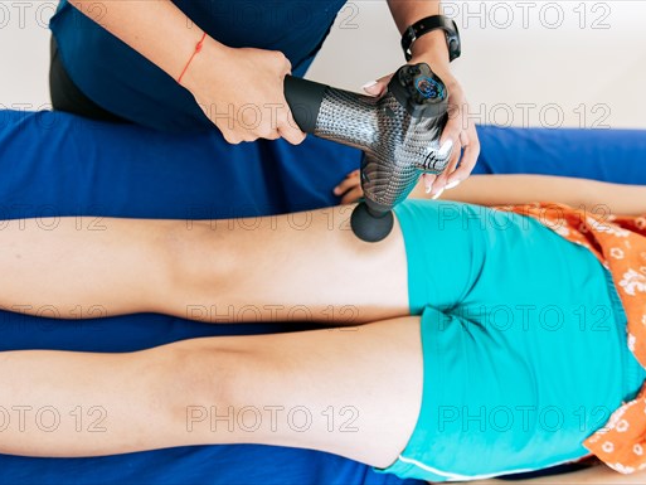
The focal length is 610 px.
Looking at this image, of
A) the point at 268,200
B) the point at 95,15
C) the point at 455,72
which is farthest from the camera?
the point at 455,72

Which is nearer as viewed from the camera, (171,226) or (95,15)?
(95,15)

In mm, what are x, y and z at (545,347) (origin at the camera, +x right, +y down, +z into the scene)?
(371, 174, 1031)

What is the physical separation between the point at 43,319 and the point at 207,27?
0.58 metres

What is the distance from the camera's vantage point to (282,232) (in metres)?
1.04

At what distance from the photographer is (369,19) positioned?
1846mm

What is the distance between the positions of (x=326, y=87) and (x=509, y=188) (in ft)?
1.95

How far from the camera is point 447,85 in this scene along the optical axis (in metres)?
1.00

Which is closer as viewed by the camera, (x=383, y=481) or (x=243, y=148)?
(x=383, y=481)

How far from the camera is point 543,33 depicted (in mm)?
1943

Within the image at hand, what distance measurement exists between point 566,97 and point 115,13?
1.70m

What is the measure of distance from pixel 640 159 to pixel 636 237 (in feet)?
1.72

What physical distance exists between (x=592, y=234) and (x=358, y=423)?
0.58 meters

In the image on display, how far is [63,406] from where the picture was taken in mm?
866

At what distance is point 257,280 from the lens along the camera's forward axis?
103cm

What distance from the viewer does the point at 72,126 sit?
4.27 ft

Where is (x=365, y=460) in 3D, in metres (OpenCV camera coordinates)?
(0.07, 0.35, 1.00)

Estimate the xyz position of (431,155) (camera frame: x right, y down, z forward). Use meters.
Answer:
(0.15, -0.12, 0.85)

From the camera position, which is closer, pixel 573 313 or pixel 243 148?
pixel 573 313

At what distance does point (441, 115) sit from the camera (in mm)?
809

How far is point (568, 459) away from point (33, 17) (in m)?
1.77

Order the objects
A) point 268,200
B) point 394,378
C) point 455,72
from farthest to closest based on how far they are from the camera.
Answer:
1. point 455,72
2. point 268,200
3. point 394,378

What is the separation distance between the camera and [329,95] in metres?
0.82
